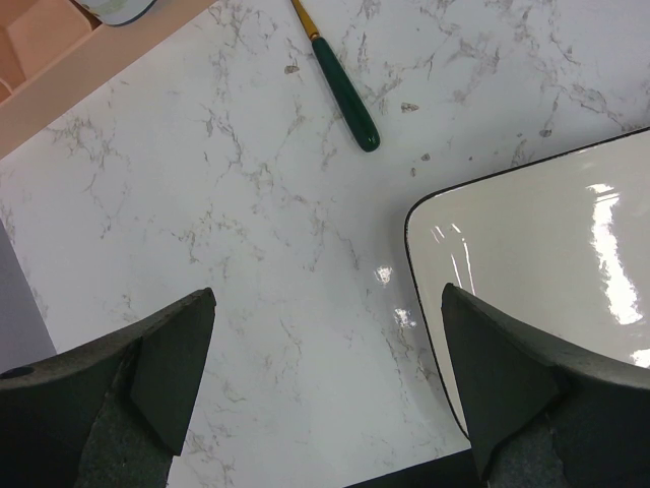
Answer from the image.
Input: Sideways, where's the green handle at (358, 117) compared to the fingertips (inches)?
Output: 0.7 inches right
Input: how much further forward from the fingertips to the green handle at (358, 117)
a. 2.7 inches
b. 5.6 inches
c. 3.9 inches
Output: b. 5.6 inches
